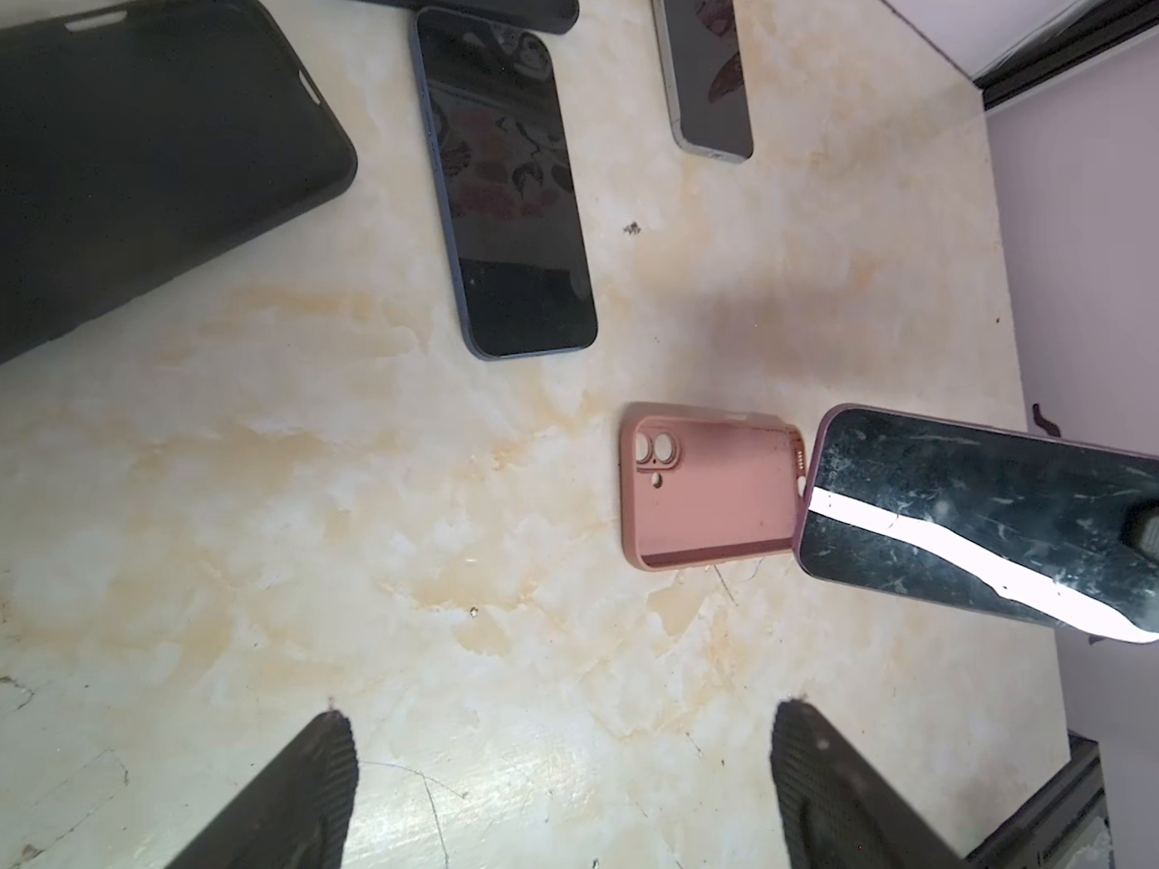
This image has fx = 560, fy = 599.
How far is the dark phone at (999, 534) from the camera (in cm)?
21.5
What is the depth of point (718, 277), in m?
0.346
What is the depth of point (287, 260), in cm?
20.7
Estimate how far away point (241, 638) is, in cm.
18.5
